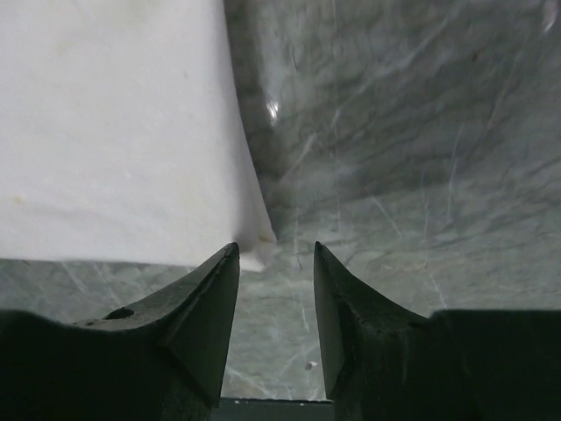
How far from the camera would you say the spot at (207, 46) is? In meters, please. 0.122 m
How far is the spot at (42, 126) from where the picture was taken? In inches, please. 6.0 in
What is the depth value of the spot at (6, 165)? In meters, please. 0.169 m
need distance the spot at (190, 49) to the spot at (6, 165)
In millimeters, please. 119 mm
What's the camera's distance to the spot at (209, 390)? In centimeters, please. 9.7 cm
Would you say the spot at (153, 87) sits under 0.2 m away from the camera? Yes
